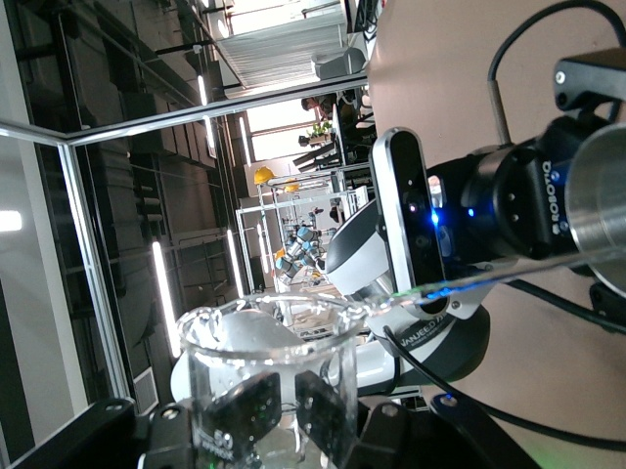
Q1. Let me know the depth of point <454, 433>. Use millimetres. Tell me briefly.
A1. The depth of point <454, 433> is 96 millimetres.

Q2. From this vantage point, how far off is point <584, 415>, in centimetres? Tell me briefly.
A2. Looking through the camera, point <584, 415> is about 40.2 centimetres away.

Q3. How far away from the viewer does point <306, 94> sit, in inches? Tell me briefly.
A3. The distance between the lens and point <306, 94> is 53.9 inches.

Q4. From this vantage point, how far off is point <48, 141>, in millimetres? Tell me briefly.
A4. Seen from the camera, point <48, 141> lies at a depth of 1379 millimetres.

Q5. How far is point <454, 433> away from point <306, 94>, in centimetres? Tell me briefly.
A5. Straight-line distance, point <454, 433> to point <306, 94>: 139.6 centimetres.

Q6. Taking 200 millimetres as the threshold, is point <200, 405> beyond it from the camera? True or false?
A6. false

